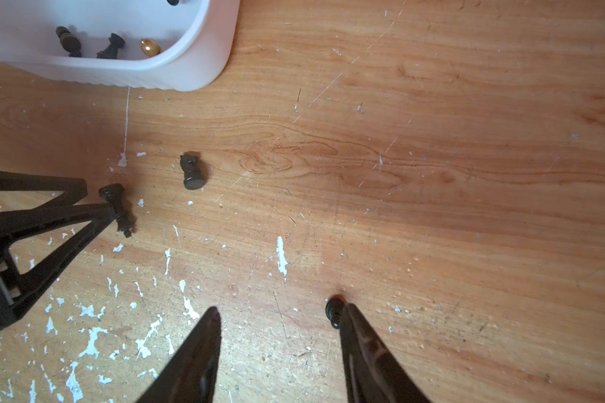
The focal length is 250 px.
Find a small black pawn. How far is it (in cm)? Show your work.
Position in the image: (334, 311)
Edges: (331, 324), (337, 295)
Size in pixels = √((337 - 331)² + (324 - 295)²) = 30 px
True size ≈ 2.0 cm
Depth = focal length · true size / size in pixels = 250 · 2.0 / 30 = 16.7 cm
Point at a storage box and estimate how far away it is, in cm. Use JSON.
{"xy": [205, 56], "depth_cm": 18.4}
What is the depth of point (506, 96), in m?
0.18
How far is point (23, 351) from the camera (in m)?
0.24
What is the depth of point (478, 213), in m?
0.17
